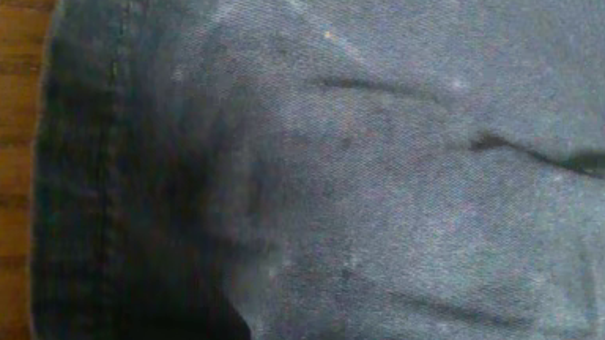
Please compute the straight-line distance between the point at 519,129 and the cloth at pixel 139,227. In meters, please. 0.109 m
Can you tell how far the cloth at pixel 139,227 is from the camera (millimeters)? 86 mm
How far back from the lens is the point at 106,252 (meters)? 0.082 m
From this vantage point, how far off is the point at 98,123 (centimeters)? 8.3 cm
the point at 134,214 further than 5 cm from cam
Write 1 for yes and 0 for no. 1
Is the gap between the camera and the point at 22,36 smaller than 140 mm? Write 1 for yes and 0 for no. 1
